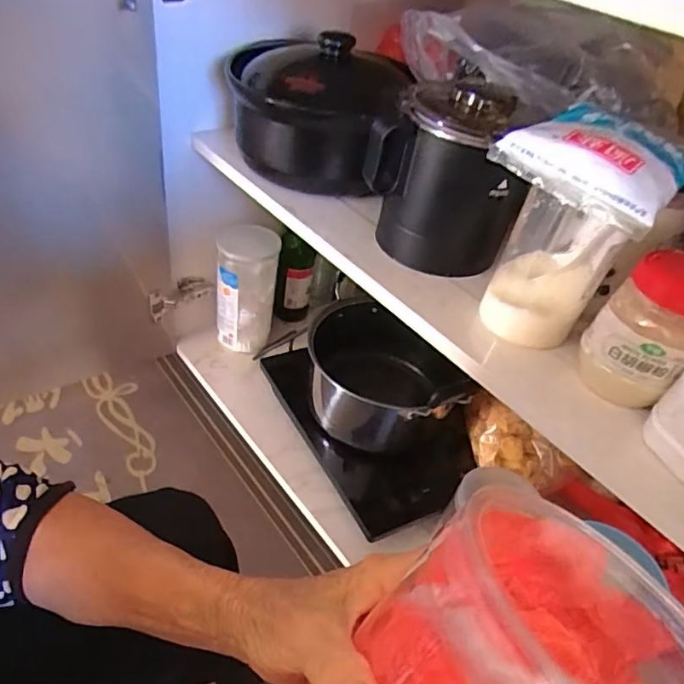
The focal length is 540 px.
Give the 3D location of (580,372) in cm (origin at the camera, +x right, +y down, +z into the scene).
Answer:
(20.4, 2.9, 49.2)

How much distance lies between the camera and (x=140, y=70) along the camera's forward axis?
79.3cm

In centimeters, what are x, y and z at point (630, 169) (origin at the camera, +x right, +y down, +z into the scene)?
(19.0, -11.2, 40.0)

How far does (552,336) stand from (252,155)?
0.392 meters

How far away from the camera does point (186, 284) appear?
2.997 ft

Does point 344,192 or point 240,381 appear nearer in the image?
point 344,192

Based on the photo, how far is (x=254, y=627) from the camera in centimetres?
22.8

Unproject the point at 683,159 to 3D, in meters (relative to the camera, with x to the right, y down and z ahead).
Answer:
(0.244, -0.129, 0.438)

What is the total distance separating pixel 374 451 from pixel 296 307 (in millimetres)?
369

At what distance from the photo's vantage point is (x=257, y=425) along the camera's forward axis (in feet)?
2.825

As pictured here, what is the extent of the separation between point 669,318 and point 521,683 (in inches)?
14.63

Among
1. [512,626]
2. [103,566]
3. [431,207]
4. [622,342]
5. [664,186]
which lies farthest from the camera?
[431,207]

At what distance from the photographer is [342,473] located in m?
0.792

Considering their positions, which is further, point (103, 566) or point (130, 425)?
point (130, 425)

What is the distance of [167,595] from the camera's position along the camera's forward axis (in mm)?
256

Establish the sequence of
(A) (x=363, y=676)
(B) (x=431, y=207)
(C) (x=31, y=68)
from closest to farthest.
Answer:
(A) (x=363, y=676) < (B) (x=431, y=207) < (C) (x=31, y=68)

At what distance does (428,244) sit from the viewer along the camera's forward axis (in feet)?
1.896

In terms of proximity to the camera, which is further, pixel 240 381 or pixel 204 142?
pixel 240 381

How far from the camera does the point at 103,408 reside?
91.5 cm

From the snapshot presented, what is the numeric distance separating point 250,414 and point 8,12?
76.9cm

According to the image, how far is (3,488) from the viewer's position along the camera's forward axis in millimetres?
295

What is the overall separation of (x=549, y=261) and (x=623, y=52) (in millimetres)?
277

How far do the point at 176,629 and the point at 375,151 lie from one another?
444mm
